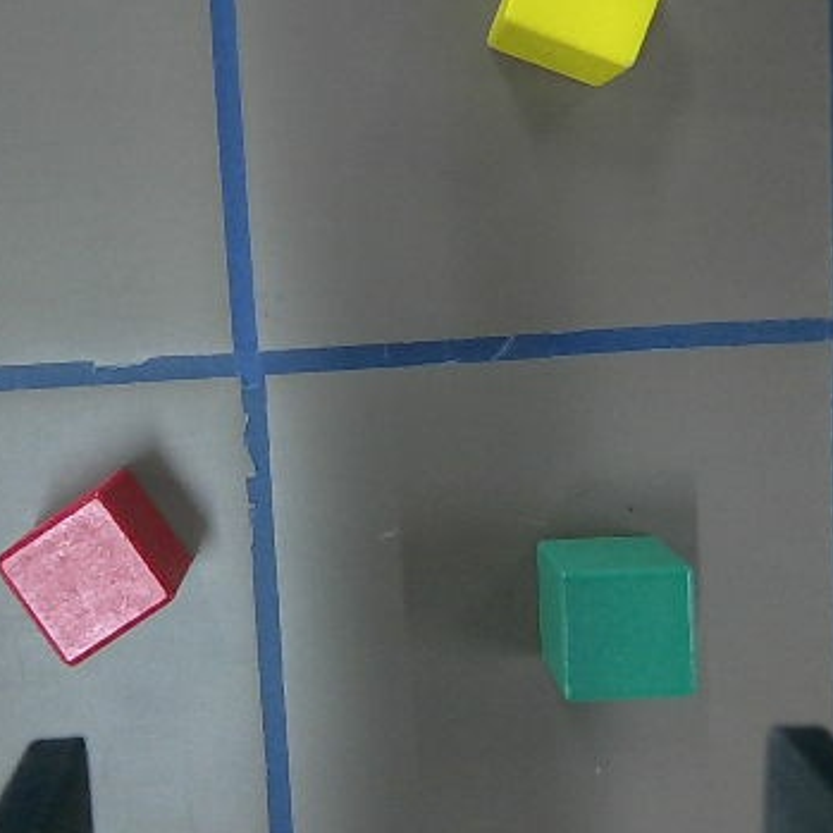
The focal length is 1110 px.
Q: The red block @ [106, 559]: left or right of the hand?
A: left
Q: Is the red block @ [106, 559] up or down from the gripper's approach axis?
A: down
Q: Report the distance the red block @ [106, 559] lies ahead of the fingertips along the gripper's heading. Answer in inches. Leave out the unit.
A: 9.4
